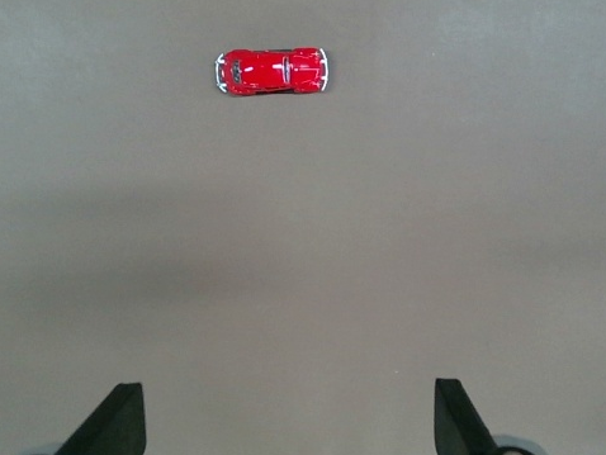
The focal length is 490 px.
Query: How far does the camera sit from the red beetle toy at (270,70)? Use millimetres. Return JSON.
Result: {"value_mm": 494}
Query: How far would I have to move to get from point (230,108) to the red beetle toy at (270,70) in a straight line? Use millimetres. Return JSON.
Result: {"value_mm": 66}
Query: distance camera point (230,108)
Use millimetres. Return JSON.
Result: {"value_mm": 530}
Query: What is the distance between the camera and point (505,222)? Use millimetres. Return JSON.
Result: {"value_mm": 559}
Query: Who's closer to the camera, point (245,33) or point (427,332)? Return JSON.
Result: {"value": "point (245,33)"}
